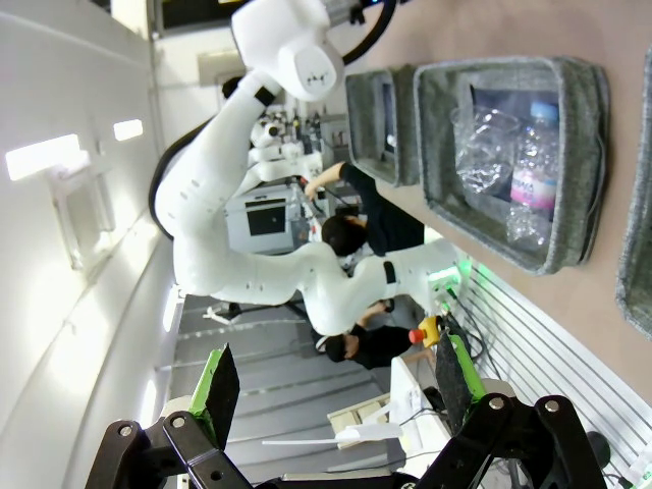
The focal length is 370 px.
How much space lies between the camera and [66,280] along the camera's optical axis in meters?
2.135

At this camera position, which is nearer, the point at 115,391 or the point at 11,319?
the point at 11,319

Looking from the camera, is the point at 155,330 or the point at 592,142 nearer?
the point at 592,142

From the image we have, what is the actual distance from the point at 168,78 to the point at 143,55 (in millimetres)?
575

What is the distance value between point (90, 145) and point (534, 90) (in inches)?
136.03

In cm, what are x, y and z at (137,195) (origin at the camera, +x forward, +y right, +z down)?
(382.1, -211.2, -68.7)

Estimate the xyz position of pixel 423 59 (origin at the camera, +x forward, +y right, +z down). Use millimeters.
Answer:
(608, 184, -364)

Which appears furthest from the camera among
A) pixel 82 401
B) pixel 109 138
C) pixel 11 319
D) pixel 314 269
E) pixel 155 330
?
pixel 155 330

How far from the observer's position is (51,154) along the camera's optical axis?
210.8 centimetres

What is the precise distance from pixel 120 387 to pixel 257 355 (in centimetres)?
192.2

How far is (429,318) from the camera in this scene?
1061 millimetres

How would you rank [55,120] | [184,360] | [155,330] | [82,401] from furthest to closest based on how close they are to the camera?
[184,360] → [155,330] → [55,120] → [82,401]

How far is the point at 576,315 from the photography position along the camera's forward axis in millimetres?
373

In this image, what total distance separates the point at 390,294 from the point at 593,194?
2.061ft

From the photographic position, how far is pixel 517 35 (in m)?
0.364

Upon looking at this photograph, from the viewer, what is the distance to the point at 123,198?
11.258 ft

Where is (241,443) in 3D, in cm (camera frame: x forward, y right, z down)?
(325.5, -79.6, 182.6)

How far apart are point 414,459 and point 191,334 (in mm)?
3781

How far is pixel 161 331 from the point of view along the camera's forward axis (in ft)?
12.374

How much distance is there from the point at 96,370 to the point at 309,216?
194.3 centimetres

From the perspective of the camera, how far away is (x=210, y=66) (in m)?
4.899

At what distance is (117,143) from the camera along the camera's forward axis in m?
3.405

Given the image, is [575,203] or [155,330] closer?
[575,203]
